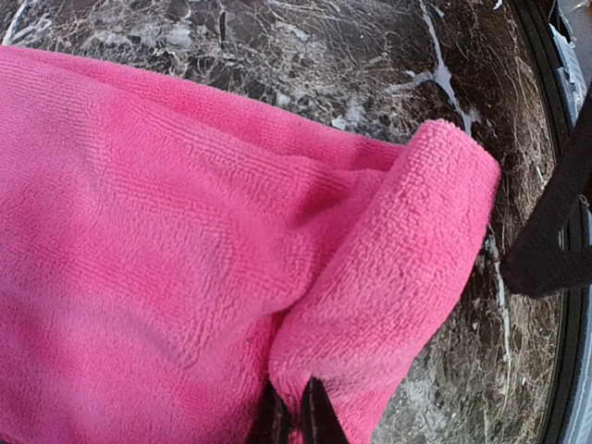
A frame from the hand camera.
- Range to the spot at (101, 245)? Give it in cm.
- 7.9 cm
- How much further away from here is the spot at (453, 331) than the spot at (48, 103)? Give it in cm.
- 5.1 cm
- what is distance of the spot at (182, 236) to the camera
Give it in cm.
- 8.4 cm
- Quick one: the spot at (221, 272) or the spot at (494, 377), which is farther out from the camera?
- The spot at (494, 377)
- How far is the spot at (182, 236) from the spot at (48, 103)? Give it in cm.
- 6.4 cm
